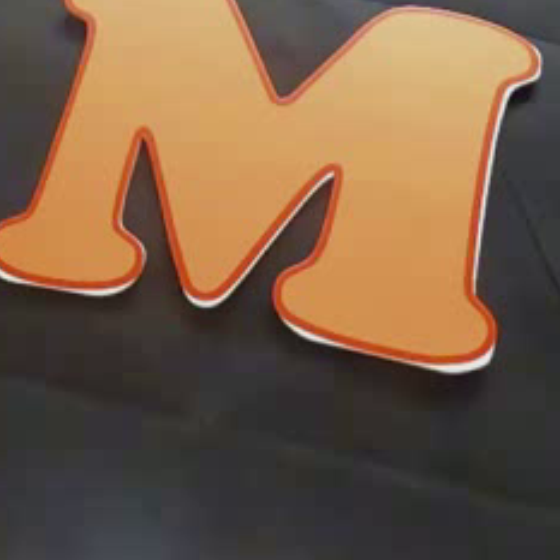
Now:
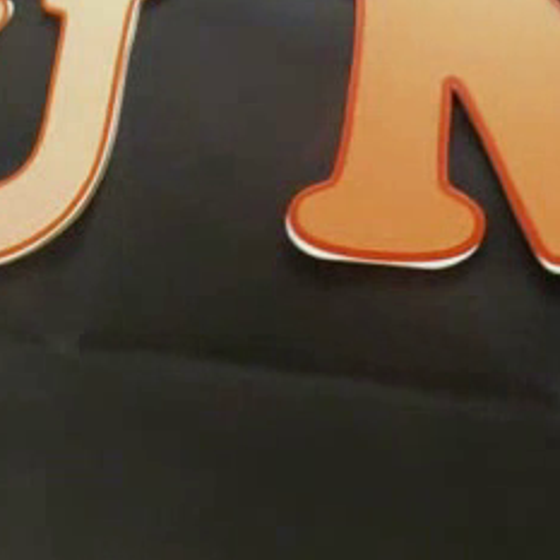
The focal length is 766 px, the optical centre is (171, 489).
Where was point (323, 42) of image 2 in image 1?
[51, 84]
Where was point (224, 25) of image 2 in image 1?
out of view
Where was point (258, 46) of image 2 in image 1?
[1, 82]
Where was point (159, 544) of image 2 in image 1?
out of view
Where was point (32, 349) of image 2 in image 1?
out of view
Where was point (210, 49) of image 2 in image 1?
out of view
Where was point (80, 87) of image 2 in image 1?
out of view
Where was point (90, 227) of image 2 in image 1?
out of view
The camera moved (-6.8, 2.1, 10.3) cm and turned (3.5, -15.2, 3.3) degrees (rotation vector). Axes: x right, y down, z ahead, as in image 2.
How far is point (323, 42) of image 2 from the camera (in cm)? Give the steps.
In image 1: (51, 84)
Lens distortion: too large to triangulate
Depth ≈ 38.7 cm
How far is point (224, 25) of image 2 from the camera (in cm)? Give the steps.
In image 1: out of view, so can't triangulate
Depth ≈ 41.6 cm
